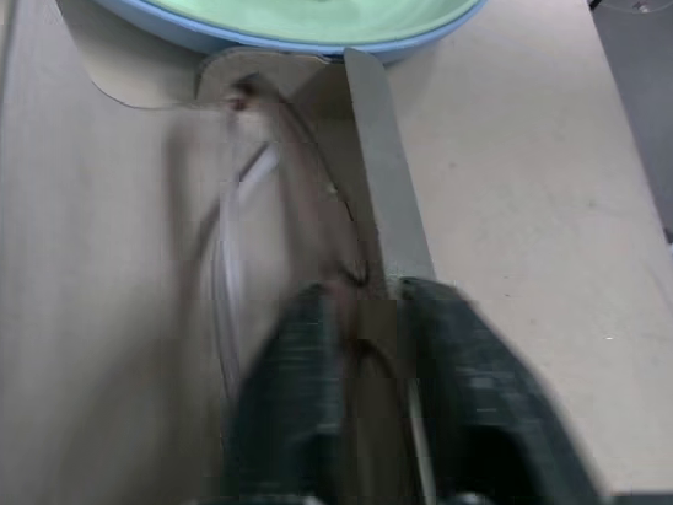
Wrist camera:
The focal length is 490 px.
Prompt: Distance of the open case at x=389, y=192 from the lens?
Response: 4.5 in

Prompt: Based on this photo, what's the distance between the point at x=203, y=243 and the open case at x=389, y=192?
Response: 1.9 in

Prompt: How far back from the lens is the point at x=626, y=297?
Response: 6.3 in

Prompt: What is the depth value of the point at x=647, y=273?
Response: 6.6 in

Prompt: I'm checking: the point at x=203, y=243 further than 2 in from the camera?
Response: yep

Prompt: Now determine: the point at x=322, y=229 or the point at x=512, y=202, which is farther from the camera?
Response: the point at x=512, y=202

Prompt: Estimate the distance from the camera to the point at x=609, y=252.
Response: 6.5 in

Prompt: From this vantage point, how far off is the point at x=254, y=172?
Response: 5.2 in

